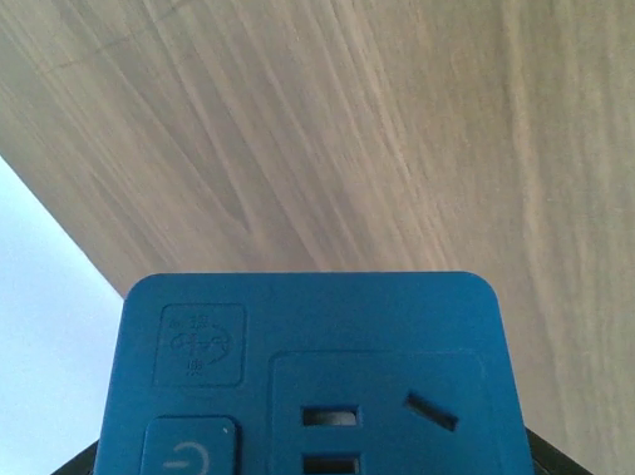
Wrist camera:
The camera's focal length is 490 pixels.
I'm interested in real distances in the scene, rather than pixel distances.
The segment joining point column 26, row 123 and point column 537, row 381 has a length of 24.0 cm.
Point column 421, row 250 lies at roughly 17.0 cm from the camera.
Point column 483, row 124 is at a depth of 13.2 cm.
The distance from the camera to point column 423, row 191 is 15.3 cm.
